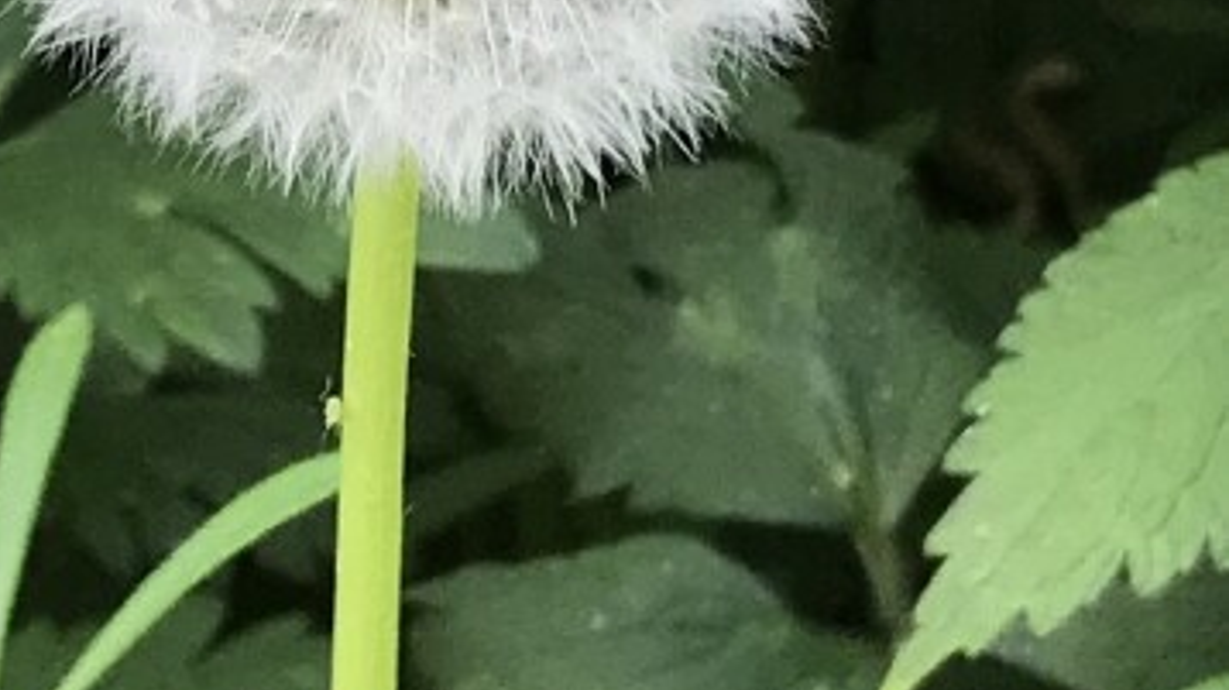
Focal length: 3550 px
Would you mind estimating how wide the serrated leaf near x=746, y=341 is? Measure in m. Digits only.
0.032
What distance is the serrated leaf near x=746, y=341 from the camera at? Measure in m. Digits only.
0.229
